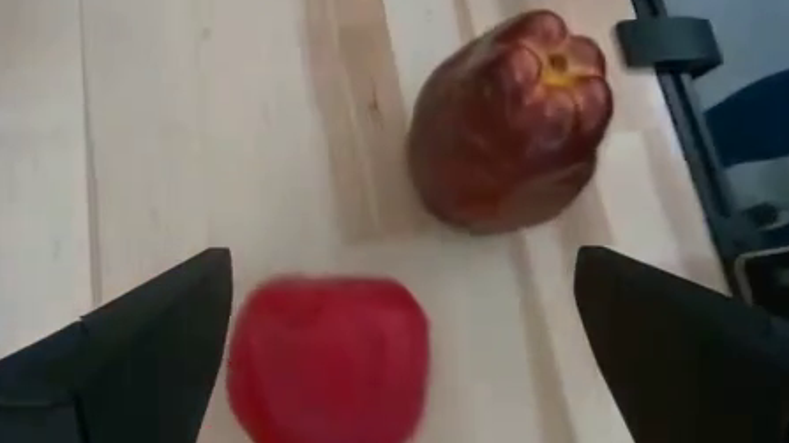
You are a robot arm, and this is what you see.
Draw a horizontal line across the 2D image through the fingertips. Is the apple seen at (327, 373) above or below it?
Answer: below
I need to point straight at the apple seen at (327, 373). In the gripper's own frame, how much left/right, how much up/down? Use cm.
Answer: left by 2.0, down by 5.8
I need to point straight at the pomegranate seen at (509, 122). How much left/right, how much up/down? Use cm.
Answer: right by 3.8, up by 0.7
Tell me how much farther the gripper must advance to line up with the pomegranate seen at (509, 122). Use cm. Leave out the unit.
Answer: 8.6
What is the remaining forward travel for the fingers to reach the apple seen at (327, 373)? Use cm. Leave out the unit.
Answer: 4.2
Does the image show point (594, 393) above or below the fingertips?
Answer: below
